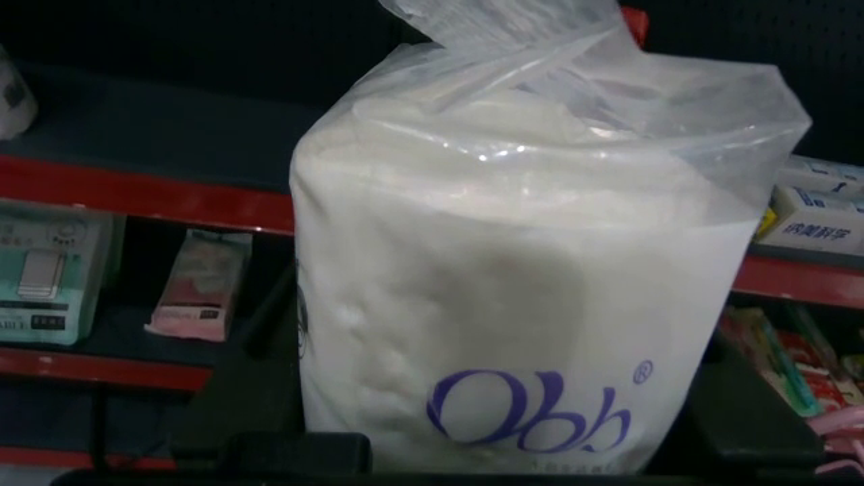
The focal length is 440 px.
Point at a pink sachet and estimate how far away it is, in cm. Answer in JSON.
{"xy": [193, 311], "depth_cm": 71.0}
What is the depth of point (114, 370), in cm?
69.6
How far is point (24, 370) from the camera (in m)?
0.69
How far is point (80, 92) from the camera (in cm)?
44.2
